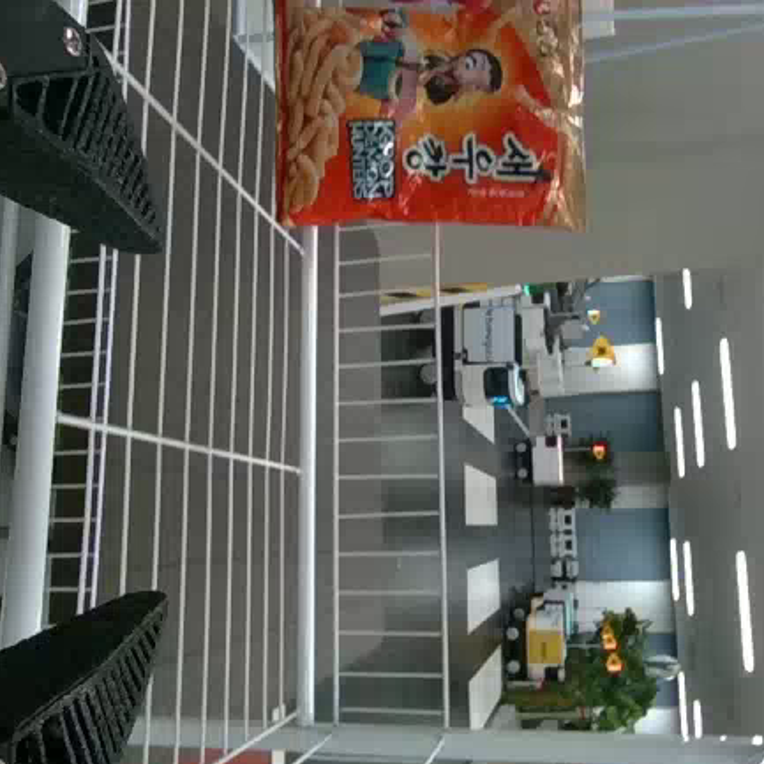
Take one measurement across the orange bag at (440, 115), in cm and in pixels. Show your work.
Real size ≈ 20.5 cm
Edge pixels: (277, 115), (581, 115)
Size in the image = 581 - 277 = 304 px
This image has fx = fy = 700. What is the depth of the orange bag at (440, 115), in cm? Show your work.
Depth = focal length · real size / size in the image = 700 · 20.5 / 304 = 47.2 cm
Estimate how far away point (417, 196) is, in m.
0.473
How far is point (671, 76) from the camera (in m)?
1.522
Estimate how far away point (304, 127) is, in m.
0.462
